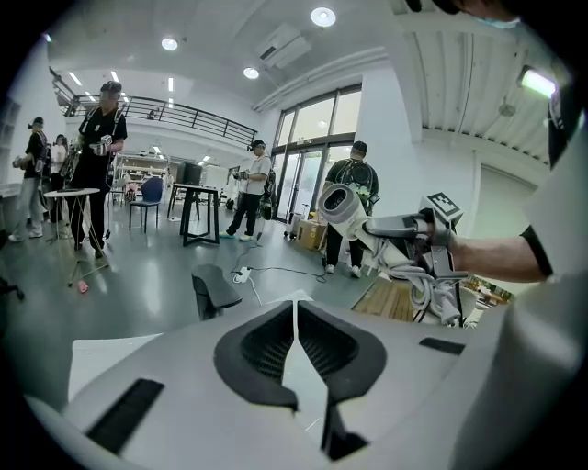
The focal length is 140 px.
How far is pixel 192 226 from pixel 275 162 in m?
3.82

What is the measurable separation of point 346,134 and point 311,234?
101.37 inches

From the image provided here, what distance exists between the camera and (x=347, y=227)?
0.23 meters

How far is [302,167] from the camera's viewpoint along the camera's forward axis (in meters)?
3.88

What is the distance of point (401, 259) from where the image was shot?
0.18m

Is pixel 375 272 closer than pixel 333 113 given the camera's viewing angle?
Yes

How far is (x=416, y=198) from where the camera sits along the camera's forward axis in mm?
1770

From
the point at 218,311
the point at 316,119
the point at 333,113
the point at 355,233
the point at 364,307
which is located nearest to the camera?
the point at 218,311

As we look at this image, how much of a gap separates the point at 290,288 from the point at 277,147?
5021 millimetres

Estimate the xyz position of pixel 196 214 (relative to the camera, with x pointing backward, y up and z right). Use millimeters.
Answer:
(-3106, 518, -2464)

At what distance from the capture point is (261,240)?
2382 mm

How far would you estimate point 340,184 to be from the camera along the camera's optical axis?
0.705ft

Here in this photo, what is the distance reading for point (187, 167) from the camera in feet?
7.51

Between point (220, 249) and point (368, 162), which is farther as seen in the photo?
point (368, 162)

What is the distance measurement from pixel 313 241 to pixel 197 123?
18.776 ft

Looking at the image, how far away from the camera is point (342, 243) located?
216.8cm

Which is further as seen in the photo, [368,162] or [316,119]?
[316,119]

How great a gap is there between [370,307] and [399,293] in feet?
3.20

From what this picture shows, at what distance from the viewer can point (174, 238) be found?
1.55m

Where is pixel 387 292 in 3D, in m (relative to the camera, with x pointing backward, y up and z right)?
(-1.570, -0.776, 1.263)

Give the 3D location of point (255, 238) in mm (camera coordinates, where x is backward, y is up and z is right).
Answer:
(-2418, -65, -658)

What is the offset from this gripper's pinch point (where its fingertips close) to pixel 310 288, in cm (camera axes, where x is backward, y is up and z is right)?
(-117.7, -47.3, 16.7)

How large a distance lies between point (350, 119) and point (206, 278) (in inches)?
164.15

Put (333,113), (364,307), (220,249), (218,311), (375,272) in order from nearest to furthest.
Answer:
(218,311)
(364,307)
(220,249)
(375,272)
(333,113)

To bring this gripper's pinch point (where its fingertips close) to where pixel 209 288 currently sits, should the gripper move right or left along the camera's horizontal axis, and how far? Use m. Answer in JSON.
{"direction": "left", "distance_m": 0.096}

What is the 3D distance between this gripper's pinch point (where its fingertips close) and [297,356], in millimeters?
248

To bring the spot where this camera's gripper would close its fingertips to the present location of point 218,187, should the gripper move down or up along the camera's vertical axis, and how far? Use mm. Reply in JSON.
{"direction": "up", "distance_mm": 620}
